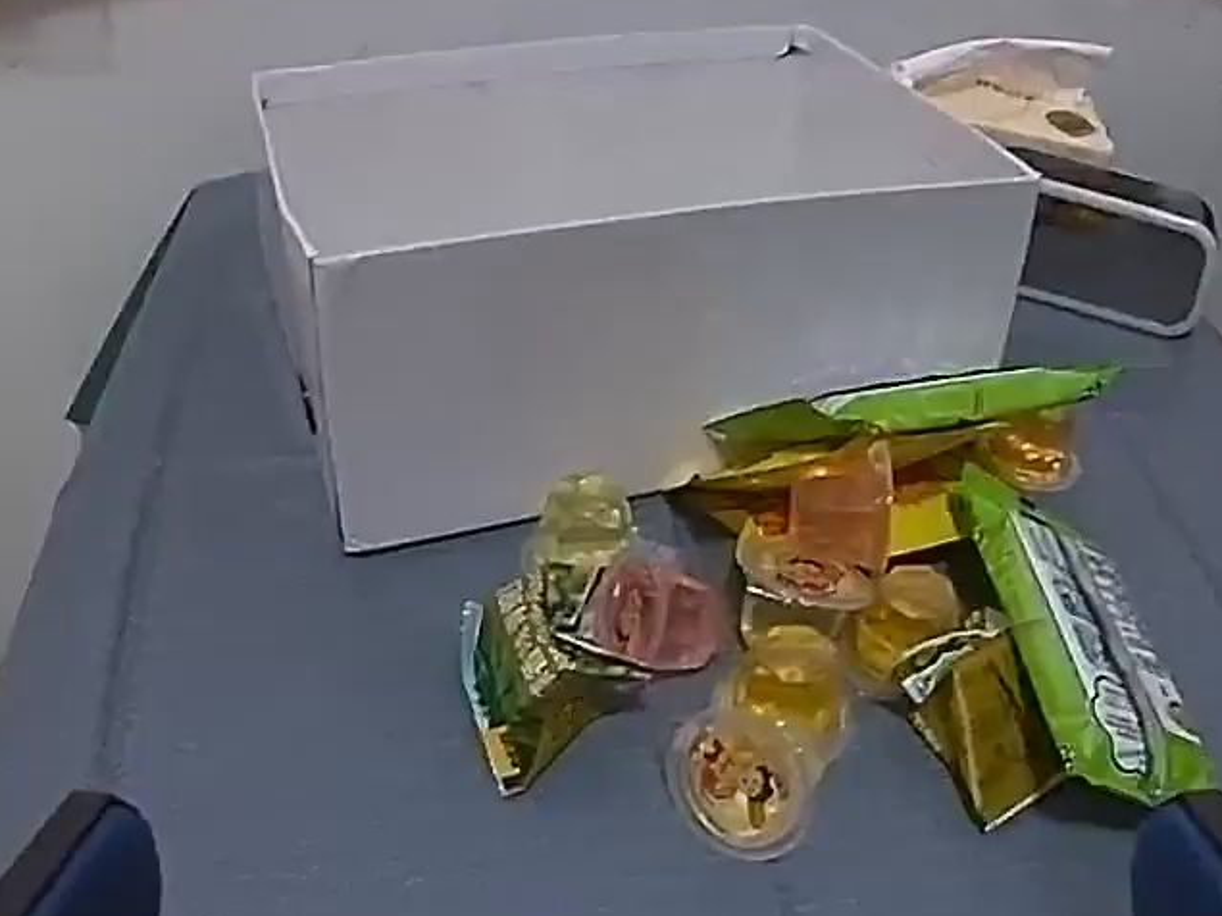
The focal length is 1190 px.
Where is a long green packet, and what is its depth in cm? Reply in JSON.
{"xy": [968, 399], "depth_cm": 41.6}
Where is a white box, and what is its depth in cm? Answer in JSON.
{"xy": [541, 260], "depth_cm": 38.4}
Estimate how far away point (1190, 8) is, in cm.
78.6
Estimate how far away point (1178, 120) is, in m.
0.84
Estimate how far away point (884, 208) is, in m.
0.43
